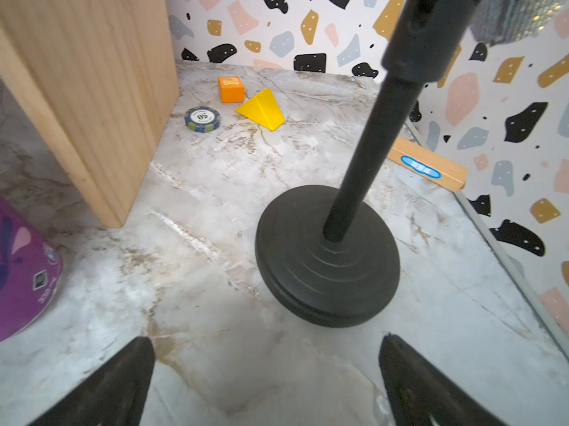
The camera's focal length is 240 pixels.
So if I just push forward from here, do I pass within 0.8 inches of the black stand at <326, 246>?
no
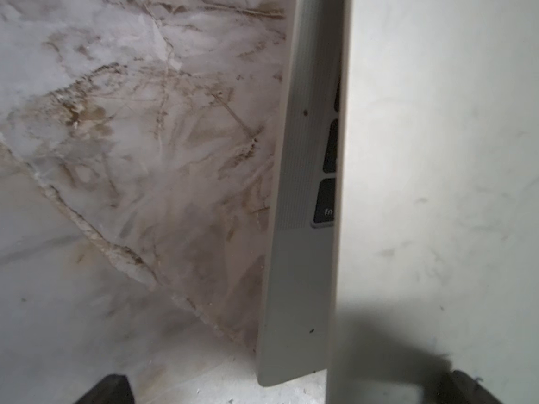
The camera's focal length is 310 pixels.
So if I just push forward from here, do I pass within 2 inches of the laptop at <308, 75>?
no
